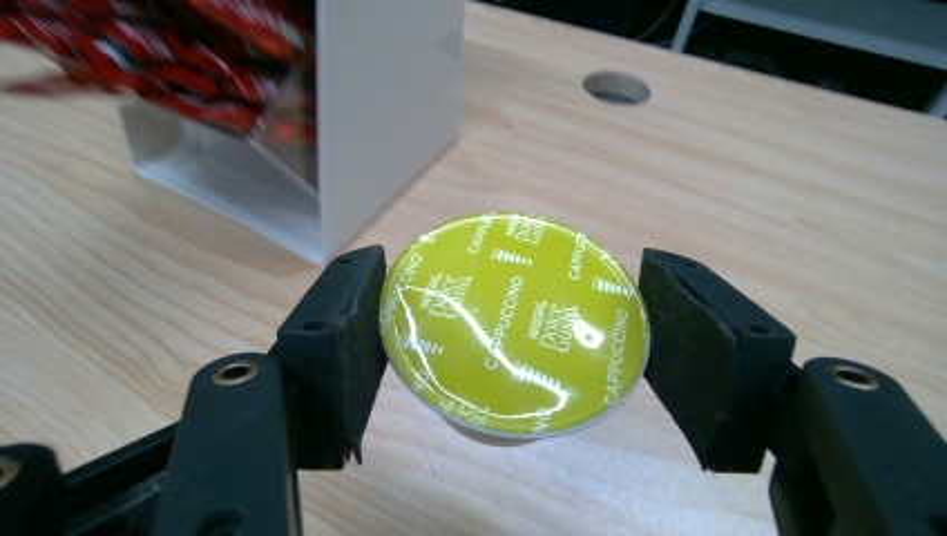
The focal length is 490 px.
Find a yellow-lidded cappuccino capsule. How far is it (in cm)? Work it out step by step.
Location: (517, 336)
Endpoints: (390, 352), (639, 299)
Size in pixels = sqrt((639 - 390)^2 + (352 - 299)^2) = 255 px
Actual size: about 4.8 cm
Depth = focal length * actual size / size in pixels = 490 * 4.8 / 255 = 9.2 cm
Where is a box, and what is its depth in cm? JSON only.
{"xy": [257, 173], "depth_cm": 26.8}
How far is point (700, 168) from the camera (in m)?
0.29
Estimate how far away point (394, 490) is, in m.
0.17
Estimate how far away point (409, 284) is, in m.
0.09
